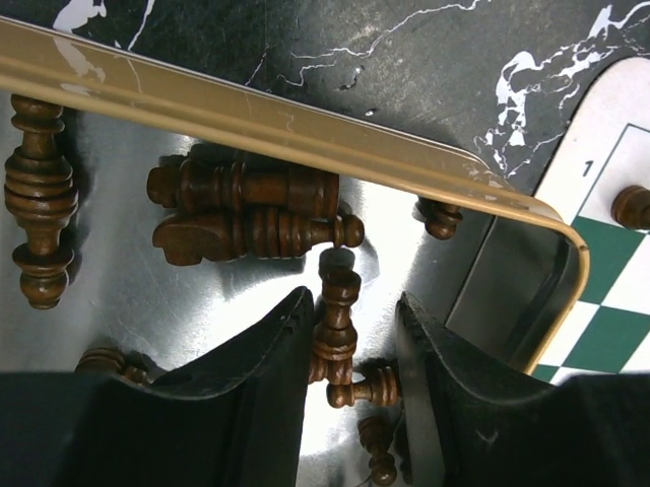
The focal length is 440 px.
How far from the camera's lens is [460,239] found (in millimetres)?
162

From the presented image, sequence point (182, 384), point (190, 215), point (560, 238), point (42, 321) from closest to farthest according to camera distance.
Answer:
point (182, 384) → point (560, 238) → point (190, 215) → point (42, 321)

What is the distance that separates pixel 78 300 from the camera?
15.8 cm

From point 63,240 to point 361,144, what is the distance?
104 mm

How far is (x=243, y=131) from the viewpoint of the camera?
0.087 m

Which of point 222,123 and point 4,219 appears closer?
point 222,123

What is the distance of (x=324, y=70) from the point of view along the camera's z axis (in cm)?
13.3

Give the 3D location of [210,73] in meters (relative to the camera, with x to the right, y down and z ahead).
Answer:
(-0.033, -0.050, 0.131)

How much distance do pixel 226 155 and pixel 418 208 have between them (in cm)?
6.7

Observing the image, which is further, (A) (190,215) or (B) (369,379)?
(B) (369,379)

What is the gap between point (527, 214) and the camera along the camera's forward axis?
9.8 centimetres

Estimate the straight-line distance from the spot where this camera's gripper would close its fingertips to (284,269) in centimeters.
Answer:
2.8

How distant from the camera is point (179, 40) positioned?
12.6cm

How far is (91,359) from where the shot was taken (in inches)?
6.42

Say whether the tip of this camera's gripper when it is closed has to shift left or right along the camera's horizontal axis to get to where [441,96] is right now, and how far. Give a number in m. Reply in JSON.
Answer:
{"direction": "right", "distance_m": 0.028}

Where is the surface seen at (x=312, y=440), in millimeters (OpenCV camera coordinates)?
(-6, 92, 204)

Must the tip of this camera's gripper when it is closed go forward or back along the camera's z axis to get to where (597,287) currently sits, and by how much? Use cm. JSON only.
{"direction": "forward", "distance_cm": 3.3}

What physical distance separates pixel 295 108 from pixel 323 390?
0.120 m

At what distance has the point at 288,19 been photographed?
4.97 inches

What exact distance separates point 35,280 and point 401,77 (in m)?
0.128

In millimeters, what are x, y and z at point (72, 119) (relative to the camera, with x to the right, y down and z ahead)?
(-72, -36, 131)

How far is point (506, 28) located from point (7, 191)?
151 millimetres

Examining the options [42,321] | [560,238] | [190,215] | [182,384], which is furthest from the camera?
[42,321]

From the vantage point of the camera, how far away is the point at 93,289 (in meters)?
0.157

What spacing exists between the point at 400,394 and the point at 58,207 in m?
0.138

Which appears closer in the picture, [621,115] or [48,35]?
[48,35]

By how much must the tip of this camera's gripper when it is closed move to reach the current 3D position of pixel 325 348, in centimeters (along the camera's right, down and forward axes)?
(-0.9, 1.9, 1.2)
